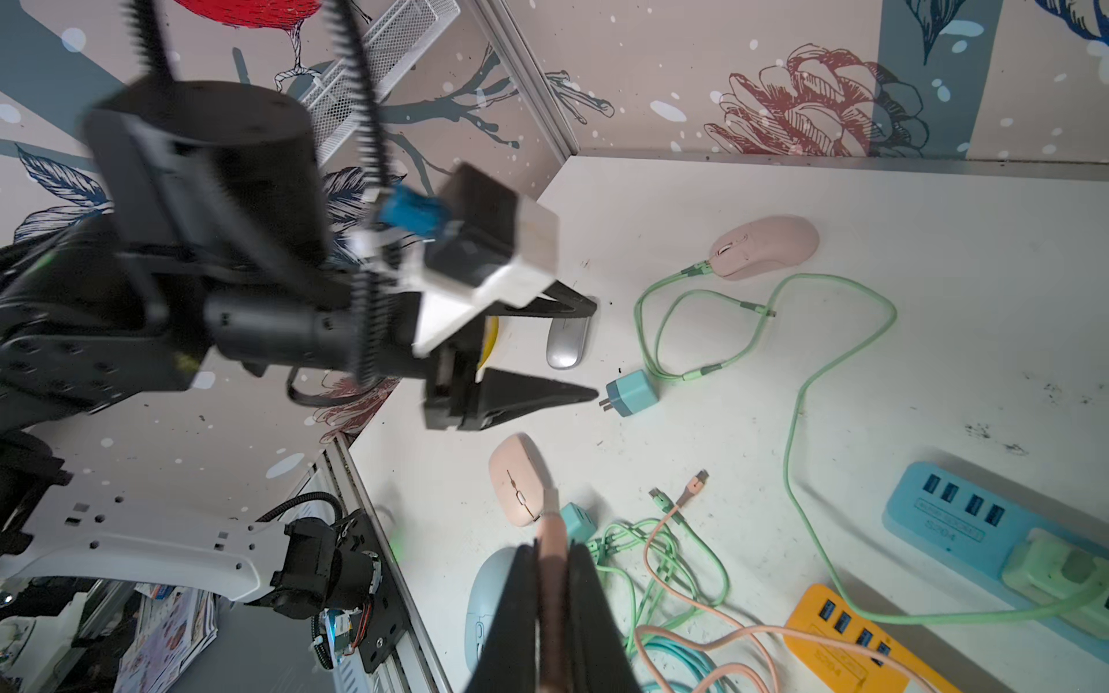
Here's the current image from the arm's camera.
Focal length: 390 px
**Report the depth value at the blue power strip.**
I'd estimate 0.257 m.

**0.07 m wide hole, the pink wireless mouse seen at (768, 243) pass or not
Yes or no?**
Yes.

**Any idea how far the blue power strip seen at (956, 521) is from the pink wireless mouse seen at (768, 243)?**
~0.275 m

